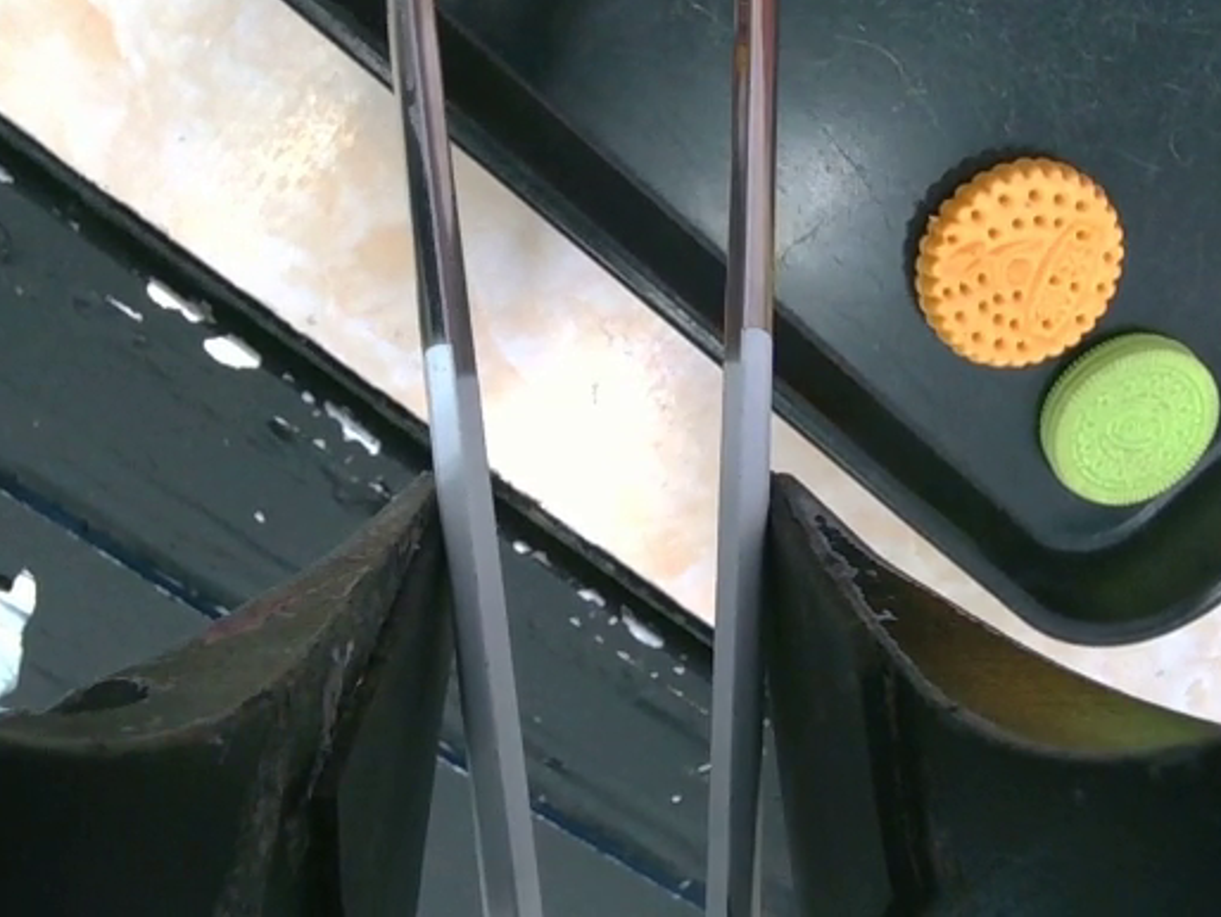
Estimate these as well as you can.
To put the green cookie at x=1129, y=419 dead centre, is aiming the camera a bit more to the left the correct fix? No
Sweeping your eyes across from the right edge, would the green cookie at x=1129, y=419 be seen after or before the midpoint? Before
